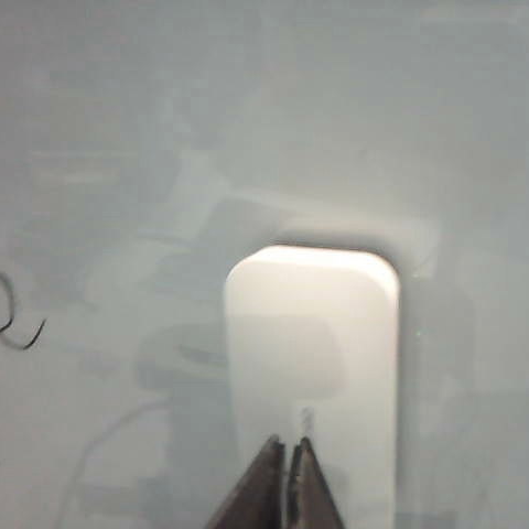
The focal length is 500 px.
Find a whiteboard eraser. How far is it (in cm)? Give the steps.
Pixel: (315, 364)
Endpoints: (230, 386), (397, 388)
Apparent size = √((397 − 230)² + (388 − 386)²) = 167 px
Real size ≈ 6.3 cm
Depth = focal length × real size / apparent size = 500 × 6.3 / 167 = 18.9 cm
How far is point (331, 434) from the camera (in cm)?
19.0
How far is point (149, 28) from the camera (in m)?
0.172
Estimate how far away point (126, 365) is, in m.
0.227
